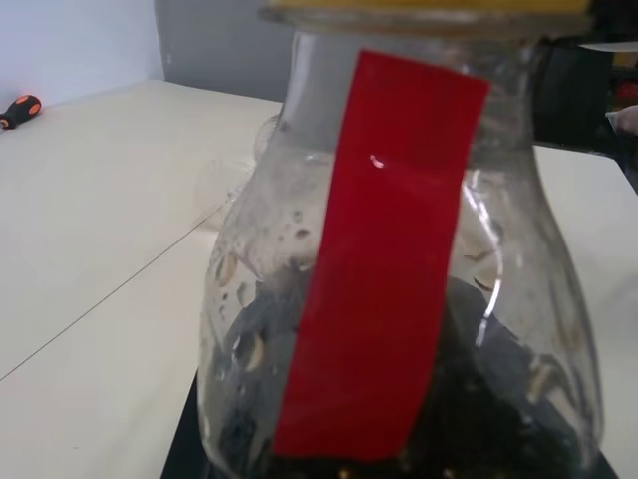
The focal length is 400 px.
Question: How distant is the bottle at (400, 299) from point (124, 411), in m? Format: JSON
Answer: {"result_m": 0.184}

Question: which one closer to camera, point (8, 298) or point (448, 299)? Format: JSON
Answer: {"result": "point (448, 299)"}

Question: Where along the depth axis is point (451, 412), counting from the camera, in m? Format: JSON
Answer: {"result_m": 0.065}

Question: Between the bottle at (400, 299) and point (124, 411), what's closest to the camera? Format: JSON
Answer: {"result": "bottle at (400, 299)"}

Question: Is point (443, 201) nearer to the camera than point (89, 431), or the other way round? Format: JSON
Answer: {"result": "point (443, 201)"}

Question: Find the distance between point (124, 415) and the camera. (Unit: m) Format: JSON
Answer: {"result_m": 0.191}

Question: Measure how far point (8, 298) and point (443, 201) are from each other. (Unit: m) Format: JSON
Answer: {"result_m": 0.295}

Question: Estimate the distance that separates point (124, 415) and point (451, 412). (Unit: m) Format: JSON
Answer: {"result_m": 0.183}

